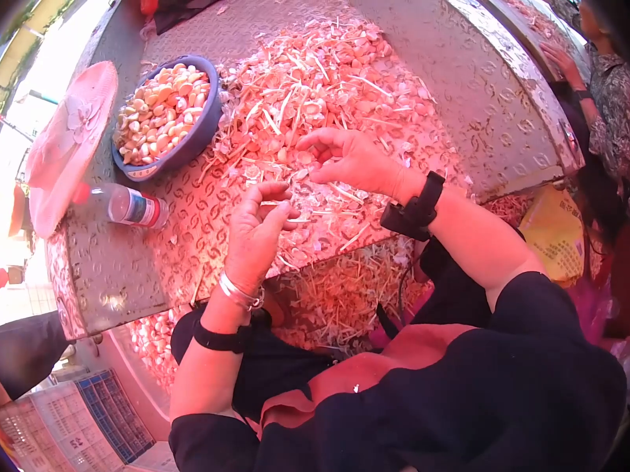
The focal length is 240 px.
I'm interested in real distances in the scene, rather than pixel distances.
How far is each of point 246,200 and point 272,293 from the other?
53.3cm

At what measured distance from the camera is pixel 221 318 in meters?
0.235

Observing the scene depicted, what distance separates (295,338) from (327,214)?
50.9cm

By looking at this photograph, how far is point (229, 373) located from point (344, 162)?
0.934ft

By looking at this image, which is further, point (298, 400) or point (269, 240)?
point (298, 400)

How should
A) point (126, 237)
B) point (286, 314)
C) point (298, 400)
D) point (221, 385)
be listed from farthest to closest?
point (286, 314), point (126, 237), point (298, 400), point (221, 385)

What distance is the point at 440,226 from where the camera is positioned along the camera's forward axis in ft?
0.848

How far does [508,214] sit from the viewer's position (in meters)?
0.679

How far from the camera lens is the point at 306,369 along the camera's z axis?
406mm

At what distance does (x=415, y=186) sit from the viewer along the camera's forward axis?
0.253m

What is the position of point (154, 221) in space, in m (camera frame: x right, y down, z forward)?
(-0.312, -0.030, 0.399)

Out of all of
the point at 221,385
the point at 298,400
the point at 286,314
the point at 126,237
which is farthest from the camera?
the point at 286,314

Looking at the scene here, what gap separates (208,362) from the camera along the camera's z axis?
0.735ft

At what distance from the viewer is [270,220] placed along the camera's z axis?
26.0cm

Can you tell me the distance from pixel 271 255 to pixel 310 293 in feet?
1.549

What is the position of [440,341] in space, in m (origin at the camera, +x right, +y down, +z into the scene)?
(0.148, 0.121, 0.235)

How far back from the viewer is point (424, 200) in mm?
253

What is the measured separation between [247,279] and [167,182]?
0.367 m

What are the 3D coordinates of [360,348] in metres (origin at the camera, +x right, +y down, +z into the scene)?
(0.149, 0.360, 0.709)

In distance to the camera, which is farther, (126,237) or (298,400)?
(126,237)

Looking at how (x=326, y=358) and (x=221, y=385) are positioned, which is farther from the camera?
(x=326, y=358)

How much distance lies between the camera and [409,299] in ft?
2.260

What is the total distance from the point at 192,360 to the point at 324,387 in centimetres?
17.4
